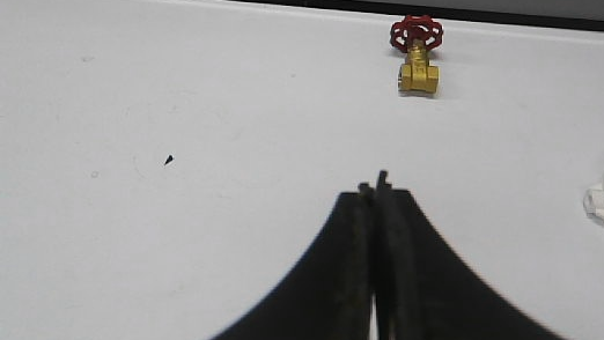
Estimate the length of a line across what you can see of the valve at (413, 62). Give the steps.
Actual span ~ 7.1 cm
Edges: (412, 89), (417, 16)
Apparent span = sqrt((417 - 412)**2 + (89 - 16)**2) = 73 px
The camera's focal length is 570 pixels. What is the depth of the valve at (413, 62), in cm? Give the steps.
Depth = focal length * actual span / apparent span = 570 * 7.1 / 73 = 55.4 cm
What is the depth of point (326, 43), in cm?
56.8
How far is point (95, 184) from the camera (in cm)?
41.2
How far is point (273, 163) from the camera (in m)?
0.444
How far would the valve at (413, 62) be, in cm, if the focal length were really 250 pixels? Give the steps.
Depth = focal length * actual span / apparent span = 250 * 7.1 / 73 = 24.3 cm
